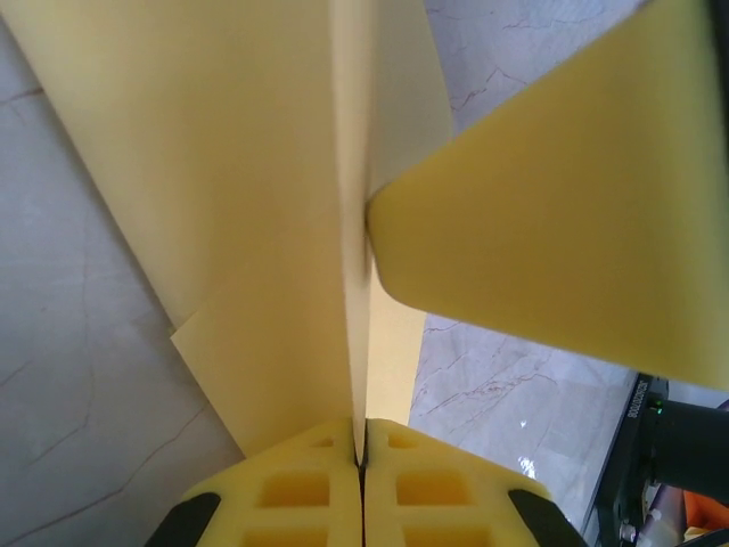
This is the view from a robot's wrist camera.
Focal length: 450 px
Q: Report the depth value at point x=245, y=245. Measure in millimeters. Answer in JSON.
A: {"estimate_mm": 71}
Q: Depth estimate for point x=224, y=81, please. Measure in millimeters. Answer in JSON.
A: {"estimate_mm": 64}
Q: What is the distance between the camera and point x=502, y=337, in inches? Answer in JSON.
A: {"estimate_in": 7}
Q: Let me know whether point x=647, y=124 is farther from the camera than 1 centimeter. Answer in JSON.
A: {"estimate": true}
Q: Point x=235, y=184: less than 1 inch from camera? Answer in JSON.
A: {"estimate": false}
